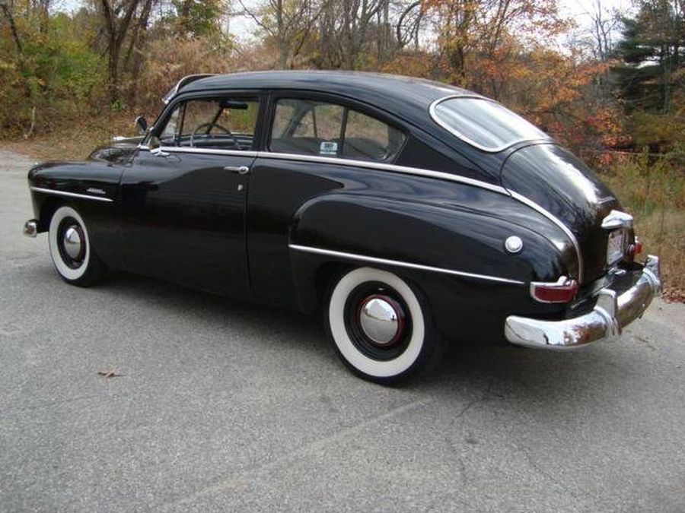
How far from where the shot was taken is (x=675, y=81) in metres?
27.3

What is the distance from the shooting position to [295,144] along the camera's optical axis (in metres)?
4.06

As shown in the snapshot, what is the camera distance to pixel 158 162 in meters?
4.63

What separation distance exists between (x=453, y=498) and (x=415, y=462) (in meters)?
0.29

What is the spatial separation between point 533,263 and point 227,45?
824 inches

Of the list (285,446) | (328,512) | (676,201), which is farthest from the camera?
(676,201)

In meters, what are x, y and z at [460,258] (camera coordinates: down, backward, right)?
(0.01, -3.24, 0.58)

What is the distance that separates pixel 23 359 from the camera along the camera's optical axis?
12.6ft

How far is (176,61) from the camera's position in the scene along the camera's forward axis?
18.6 meters

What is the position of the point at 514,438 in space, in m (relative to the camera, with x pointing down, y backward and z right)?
(0.87, -3.18, 0.83)

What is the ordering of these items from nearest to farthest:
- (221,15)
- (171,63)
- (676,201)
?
(676,201) < (171,63) < (221,15)

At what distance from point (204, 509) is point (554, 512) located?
53.6 inches

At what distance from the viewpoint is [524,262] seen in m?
3.11

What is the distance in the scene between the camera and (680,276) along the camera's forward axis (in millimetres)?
6168

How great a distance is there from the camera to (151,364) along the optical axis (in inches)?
152

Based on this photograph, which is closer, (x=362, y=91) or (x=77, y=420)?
(x=77, y=420)

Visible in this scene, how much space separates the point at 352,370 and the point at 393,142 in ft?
4.32

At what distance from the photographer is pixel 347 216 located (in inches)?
141

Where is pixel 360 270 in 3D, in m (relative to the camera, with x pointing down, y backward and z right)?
(0.08, -3.65, 0.10)

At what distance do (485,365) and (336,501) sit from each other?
171 centimetres

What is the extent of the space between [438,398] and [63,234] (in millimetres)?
3458

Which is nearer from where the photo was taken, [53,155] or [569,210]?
[569,210]

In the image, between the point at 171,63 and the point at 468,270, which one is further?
the point at 171,63
